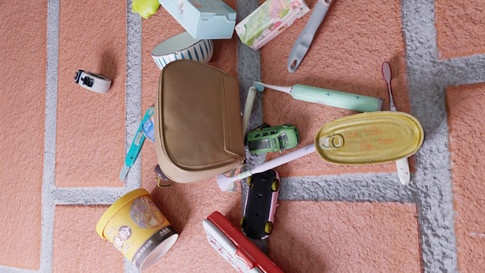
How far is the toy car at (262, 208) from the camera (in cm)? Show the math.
Opposite edges: (265, 170), (255, 239)
Real span across the view ≈ 11.9 cm
Apparent span = √((265 - 255)² + (239 - 170)²) = 70 px
Focal length ≈ 350 px
Depth = focal length · real span / apparent span = 350 · 11.9 / 70 = 59.5 cm
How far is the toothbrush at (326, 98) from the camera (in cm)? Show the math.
Opposite edges: (253, 84), (382, 106)
Real span across the view ≈ 21.7 cm
Apparent span = √((382 - 253)² + (106 - 84)²) = 131 px
Depth = focal length · real span / apparent span = 350 · 21.7 / 131 = 58.0 cm
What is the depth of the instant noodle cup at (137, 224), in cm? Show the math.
Opposite edges: (113, 203), (164, 254)
Real span across the view ≈ 13.9 cm
Apparent span = √((164 - 113)² + (254 - 203)²) = 72 px
Depth = focal length · real span / apparent span = 350 · 13.9 / 72 = 67.6 cm
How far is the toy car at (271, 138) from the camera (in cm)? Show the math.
Opposite edges: (244, 140), (299, 135)
Real span across the view ≈ 9.2 cm
Apparent span = √((299 - 244)² + (140 - 135)²) = 55 px
Depth = focal length · real span / apparent span = 350 · 9.2 / 55 = 58.5 cm
